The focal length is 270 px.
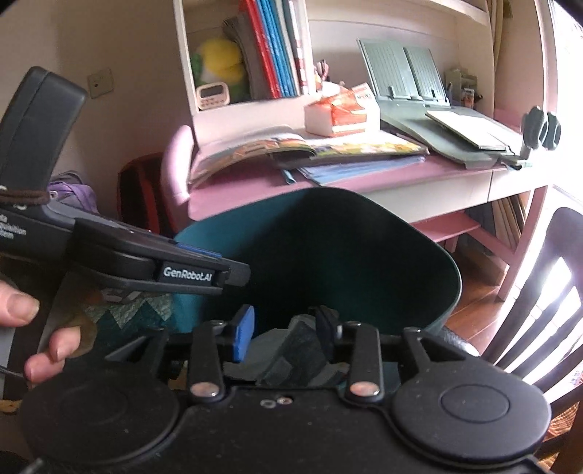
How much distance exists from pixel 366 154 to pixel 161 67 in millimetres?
679

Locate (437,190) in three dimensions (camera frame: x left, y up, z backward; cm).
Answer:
(-25.3, 9.6, -40.0)

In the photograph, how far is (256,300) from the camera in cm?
37.3

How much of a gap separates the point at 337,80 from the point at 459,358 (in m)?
0.846

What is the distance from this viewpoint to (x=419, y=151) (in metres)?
0.385

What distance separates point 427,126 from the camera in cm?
49.0

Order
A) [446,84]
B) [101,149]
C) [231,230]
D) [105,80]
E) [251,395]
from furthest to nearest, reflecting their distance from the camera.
[446,84], [101,149], [105,80], [231,230], [251,395]

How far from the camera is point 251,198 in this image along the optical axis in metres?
0.331

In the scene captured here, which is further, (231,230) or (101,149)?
(101,149)

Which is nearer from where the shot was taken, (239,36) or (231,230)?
(231,230)

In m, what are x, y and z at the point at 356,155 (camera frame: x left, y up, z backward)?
(-0.101, 0.135, -0.373)

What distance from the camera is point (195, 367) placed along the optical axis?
64 millimetres

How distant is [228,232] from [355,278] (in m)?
0.174

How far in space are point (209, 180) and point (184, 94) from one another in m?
0.491

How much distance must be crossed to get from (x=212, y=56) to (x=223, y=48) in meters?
0.035

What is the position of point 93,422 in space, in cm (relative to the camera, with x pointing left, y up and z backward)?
(4.0, -3.6, -3.6)

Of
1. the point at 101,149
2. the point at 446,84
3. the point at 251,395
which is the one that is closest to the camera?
the point at 251,395

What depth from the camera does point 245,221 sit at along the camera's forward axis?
1.019ft

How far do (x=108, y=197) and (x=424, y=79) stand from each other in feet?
3.685

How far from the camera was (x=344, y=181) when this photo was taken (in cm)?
34.9

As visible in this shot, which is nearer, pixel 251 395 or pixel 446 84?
pixel 251 395

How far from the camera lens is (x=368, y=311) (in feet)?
1.133

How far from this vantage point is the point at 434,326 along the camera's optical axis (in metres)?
0.155
